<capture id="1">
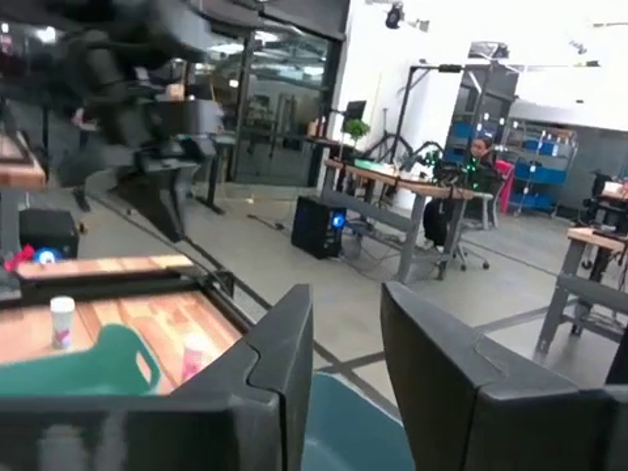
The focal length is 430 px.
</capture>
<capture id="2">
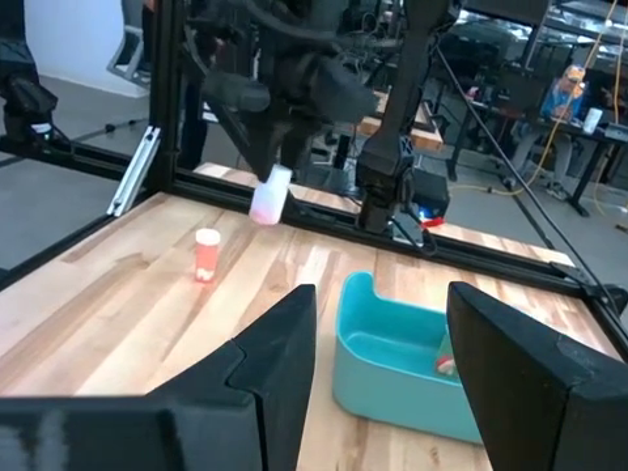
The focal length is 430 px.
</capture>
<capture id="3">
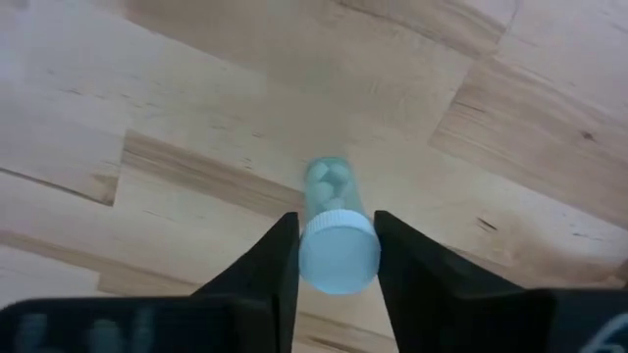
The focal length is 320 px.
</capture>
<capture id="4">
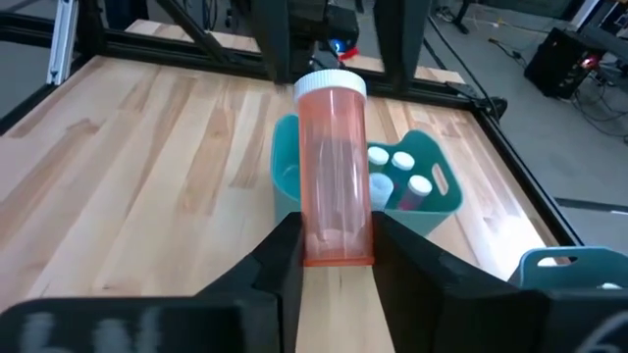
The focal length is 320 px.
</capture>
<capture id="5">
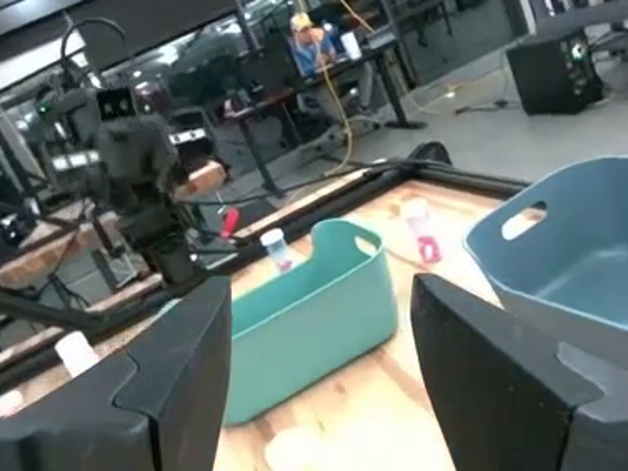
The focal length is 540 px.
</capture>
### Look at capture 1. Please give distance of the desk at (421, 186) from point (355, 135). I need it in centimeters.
About 91 centimetres.

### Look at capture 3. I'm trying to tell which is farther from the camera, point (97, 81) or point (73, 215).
The more distant is point (73, 215).

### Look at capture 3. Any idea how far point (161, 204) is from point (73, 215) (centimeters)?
Straight line: 5 centimetres.

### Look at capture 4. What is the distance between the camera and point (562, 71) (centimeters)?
Depth: 265 centimetres.

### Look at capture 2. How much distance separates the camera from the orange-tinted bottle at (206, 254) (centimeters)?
Close to 51 centimetres.

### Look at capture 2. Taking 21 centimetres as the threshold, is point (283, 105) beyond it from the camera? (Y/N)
Y

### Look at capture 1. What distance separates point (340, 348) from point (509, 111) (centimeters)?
Approximately 426 centimetres.

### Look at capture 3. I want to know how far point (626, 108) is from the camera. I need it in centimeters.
Roughly 14 centimetres from the viewpoint.

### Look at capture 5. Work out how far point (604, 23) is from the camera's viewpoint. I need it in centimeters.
I'd estimate 313 centimetres.

